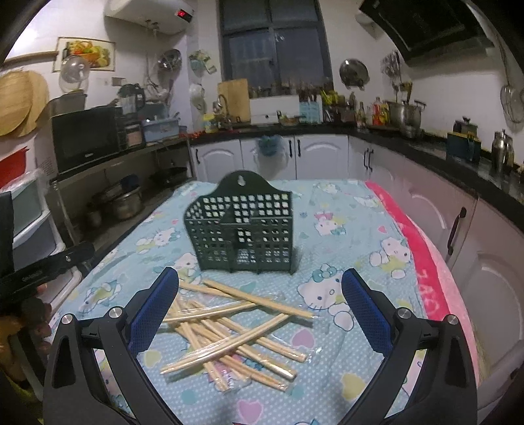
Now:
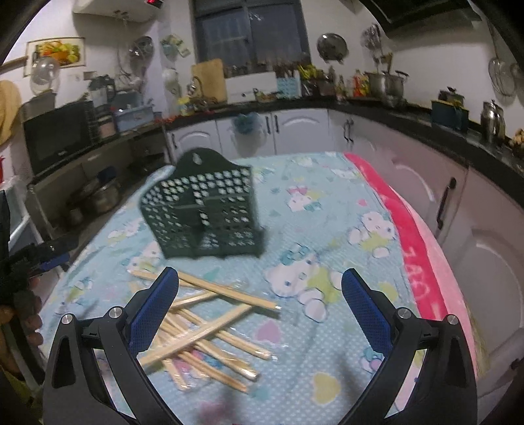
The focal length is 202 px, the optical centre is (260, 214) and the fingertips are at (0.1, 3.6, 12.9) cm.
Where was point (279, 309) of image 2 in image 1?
[313, 318]
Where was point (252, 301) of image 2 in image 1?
[290, 311]
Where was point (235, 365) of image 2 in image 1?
[274, 367]
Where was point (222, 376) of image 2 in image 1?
[262, 377]
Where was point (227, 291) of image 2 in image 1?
[266, 302]
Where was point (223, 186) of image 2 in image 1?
[263, 208]
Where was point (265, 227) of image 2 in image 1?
[296, 248]
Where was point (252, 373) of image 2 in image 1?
[289, 373]
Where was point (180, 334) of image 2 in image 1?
[221, 339]
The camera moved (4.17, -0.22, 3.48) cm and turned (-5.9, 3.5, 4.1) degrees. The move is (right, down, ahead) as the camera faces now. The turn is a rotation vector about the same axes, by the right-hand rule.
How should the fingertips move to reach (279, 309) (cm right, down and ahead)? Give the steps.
In image 1: (313, 318)
Lens distortion: too large to triangulate
Estimated depth ≈ 22.2 cm
Right of the camera ≈ 2.3 cm
Down from the camera ≈ 11.3 cm
Offset = (right, down, depth) − fingertips = (2.3, 11.3, 22.2) − (0.1, 3.6, 12.9) = (2.2, 7.7, 9.3) cm
If I closed now, would that point be between the fingertips? no
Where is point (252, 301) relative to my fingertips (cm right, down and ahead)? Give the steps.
In image 1: (290, 311)
Lens distortion: too large to triangulate
Estimated depth ≈ 21.9 cm
Right of the camera ≈ -0.9 cm
Down from the camera ≈ 10.1 cm
Offset = (right, down, depth) − fingertips = (-0.9, 10.1, 21.9) − (0.1, 3.6, 12.9) = (-1.0, 6.5, 9.0) cm
If I closed now, would that point be between the fingertips? no
